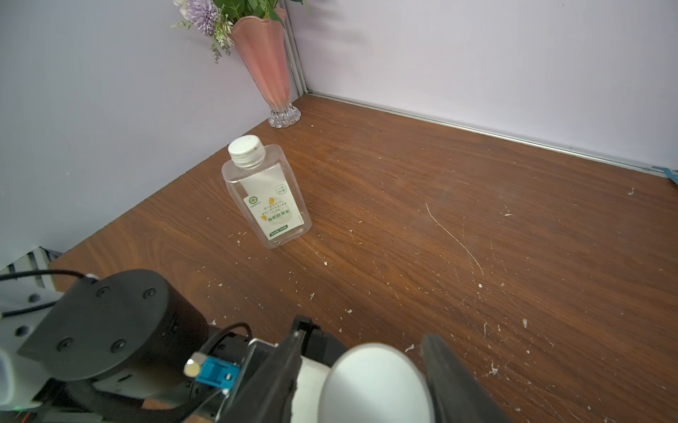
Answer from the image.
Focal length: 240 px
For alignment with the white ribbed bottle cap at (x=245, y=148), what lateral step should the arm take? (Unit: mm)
My estimate is 134 millimetres to the left.
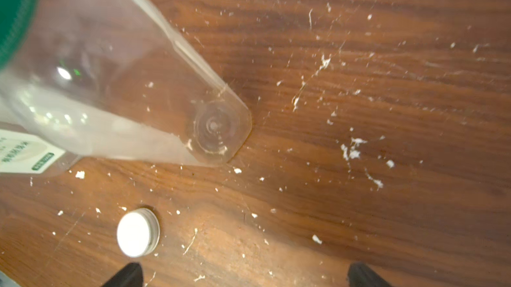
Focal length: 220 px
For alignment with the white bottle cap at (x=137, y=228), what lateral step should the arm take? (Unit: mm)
My estimate is 93 millimetres to the left.
